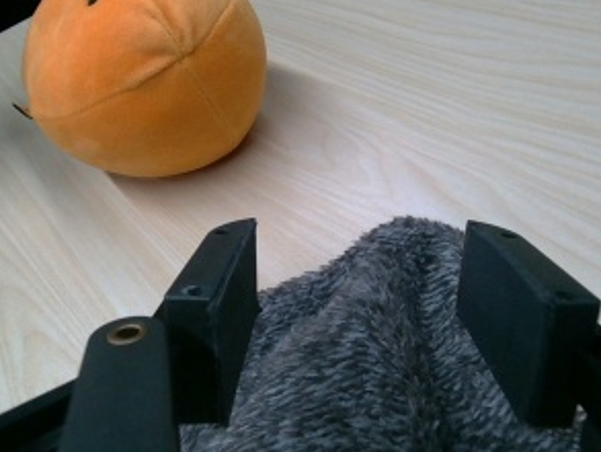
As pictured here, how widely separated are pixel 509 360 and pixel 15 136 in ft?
1.245

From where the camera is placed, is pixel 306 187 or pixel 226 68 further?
pixel 306 187

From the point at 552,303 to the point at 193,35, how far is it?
0.178m

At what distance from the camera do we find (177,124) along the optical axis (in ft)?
0.685

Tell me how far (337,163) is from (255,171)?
0.152ft

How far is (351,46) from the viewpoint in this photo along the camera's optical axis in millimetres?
309

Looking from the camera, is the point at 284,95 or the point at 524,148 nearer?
the point at 524,148

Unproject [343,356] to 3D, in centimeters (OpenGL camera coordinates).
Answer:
(1.0, -2.9, -9.9)

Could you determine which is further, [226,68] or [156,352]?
[226,68]

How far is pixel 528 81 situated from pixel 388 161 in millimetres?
94

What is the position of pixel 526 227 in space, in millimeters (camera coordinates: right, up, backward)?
(95, 0, -183)

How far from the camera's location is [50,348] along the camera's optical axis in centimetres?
20.6

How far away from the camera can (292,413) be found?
0.109 metres

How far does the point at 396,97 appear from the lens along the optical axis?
26.0 centimetres

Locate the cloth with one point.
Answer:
(374, 364)

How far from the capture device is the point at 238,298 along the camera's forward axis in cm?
8.3

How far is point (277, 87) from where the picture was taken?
298 mm

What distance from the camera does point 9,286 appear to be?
0.238 meters
